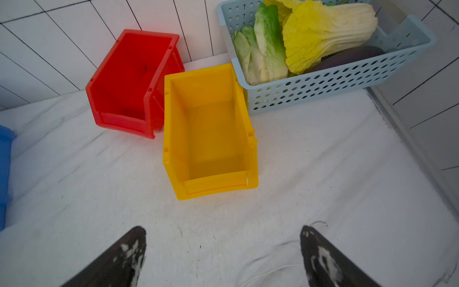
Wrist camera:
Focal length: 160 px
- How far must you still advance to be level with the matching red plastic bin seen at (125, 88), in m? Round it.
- Approximately 0.29 meters.
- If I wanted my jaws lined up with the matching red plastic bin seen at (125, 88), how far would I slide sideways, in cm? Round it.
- 21 centimeters left.
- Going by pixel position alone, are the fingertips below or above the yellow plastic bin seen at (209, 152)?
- The fingertips appear below the yellow plastic bin seen at (209, 152) in the photo.
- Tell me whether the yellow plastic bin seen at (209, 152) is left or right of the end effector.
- Left, judging by the image.
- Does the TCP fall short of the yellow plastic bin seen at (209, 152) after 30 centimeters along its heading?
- no
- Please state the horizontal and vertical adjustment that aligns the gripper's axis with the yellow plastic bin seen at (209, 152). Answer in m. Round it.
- Go 0.03 meters left and 0.05 meters down.
